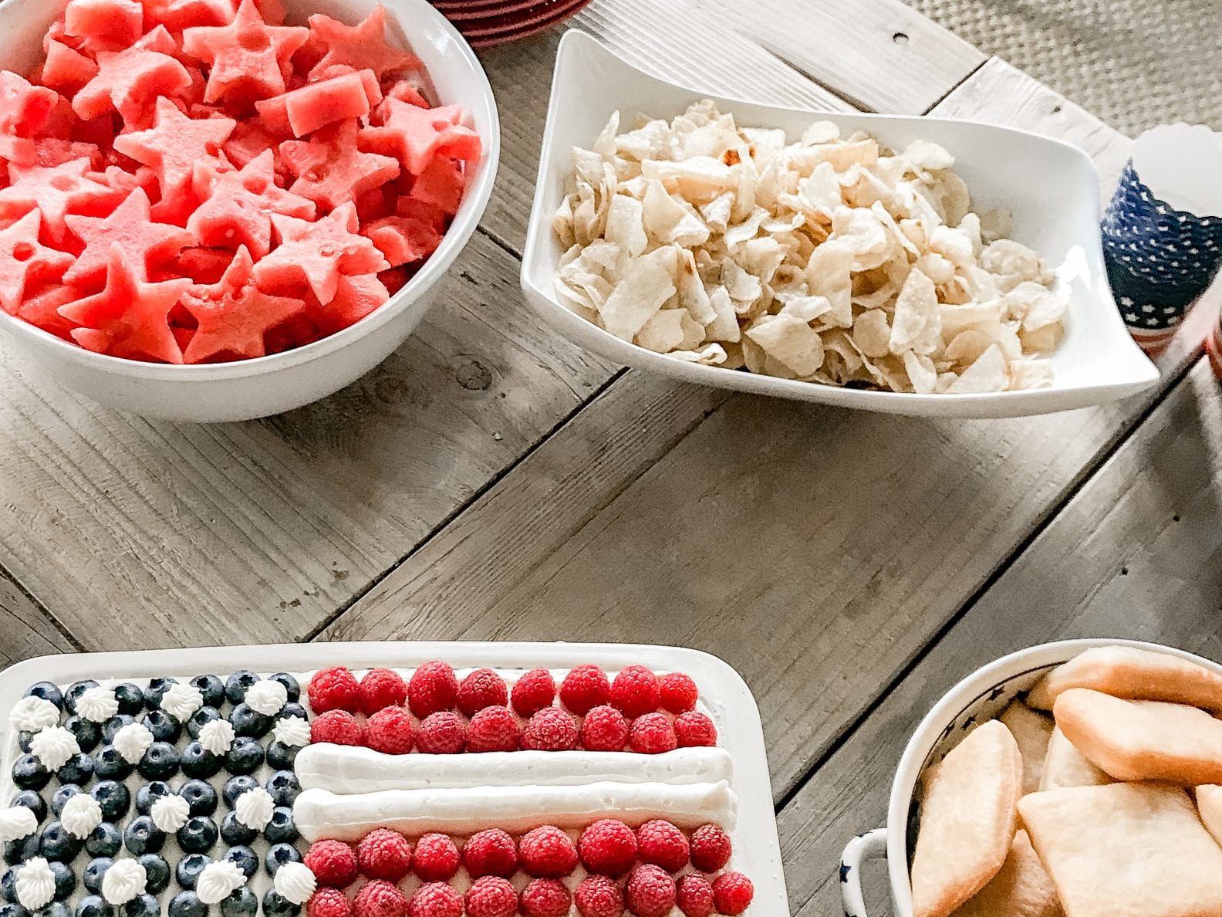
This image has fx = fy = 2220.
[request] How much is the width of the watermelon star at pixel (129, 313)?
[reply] 1.9 in
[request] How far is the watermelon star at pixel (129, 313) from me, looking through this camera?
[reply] 39.5 in
